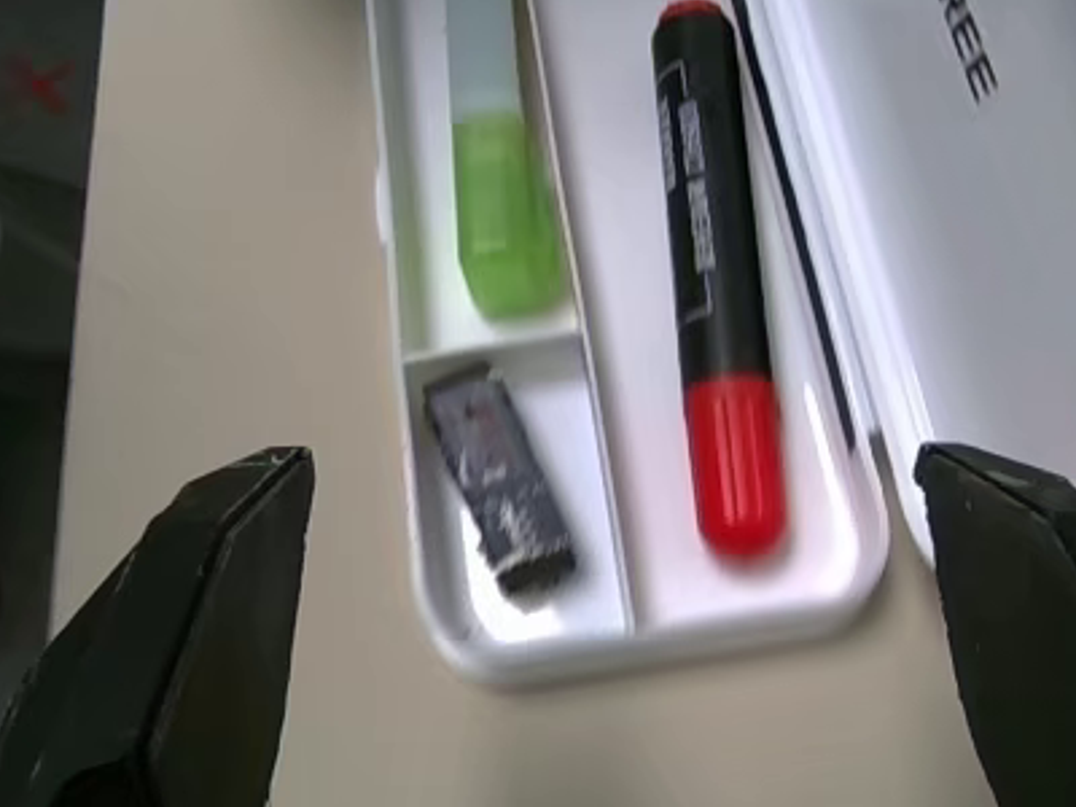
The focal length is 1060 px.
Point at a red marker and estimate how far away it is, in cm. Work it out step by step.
Position in the image: (706, 170)
Endpoints: (676, 283), (759, 274)
Size in pixels = sqrt((759 - 676)**2 + (283 - 274)**2) = 83 px
Real size ~ 1.6 cm
Depth = focal length * real size / size in pixels = 1060 * 1.6 / 83 = 20.4 cm
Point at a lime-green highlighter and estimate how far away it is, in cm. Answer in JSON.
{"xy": [504, 197], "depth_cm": 21.3}
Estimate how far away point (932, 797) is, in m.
0.184
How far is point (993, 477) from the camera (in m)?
0.109
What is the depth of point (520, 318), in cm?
22.0
